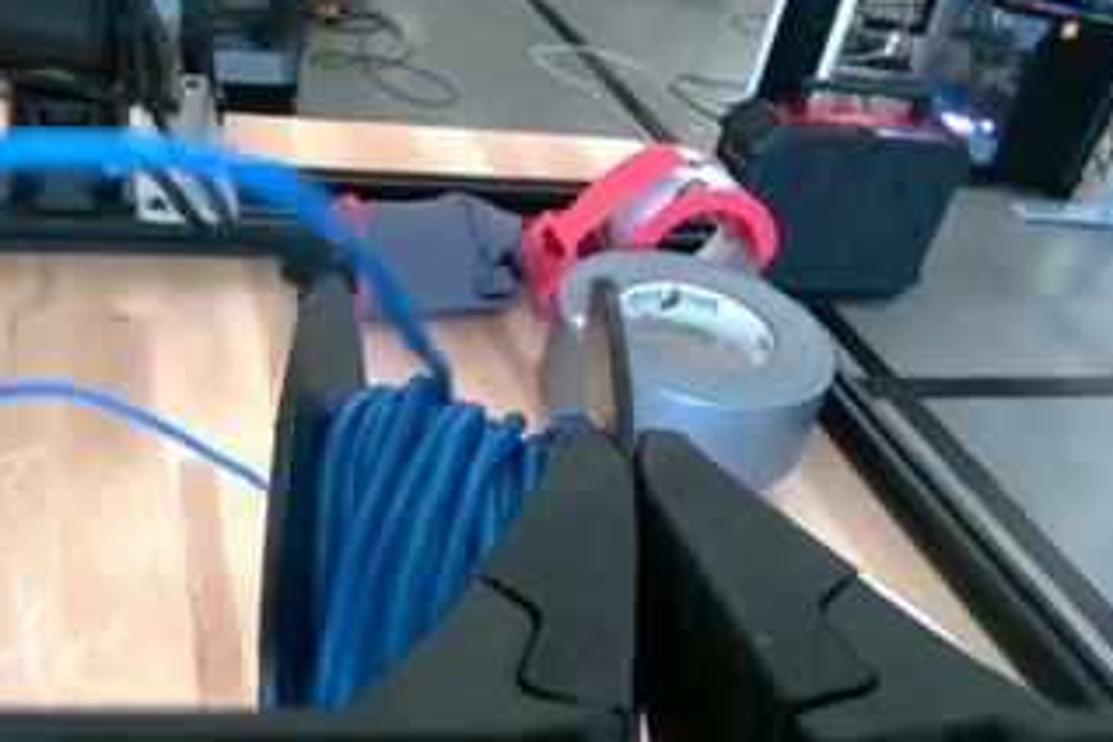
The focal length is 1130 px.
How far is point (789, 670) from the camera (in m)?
0.06
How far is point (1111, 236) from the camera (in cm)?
312.5
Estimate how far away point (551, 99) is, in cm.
312.5
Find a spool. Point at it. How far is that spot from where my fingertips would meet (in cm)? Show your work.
Where the fingertips would meet: pixel (627, 490), depth ≈ 10.9 cm
Spool: pixel (726, 344), depth ≈ 53.5 cm
Forward = object depth - fingertip depth = 53.5 - 10.9 = 42.6 cm
Right of the fingertips ≈ 8.8 cm
Down from the fingertips ≈ 0.4 cm
Distance = sqrt(forward^2 + right^2 + down^2) = sqrt(42.6^2 + 8.8^2 + 0.4^2) = 43.5 cm
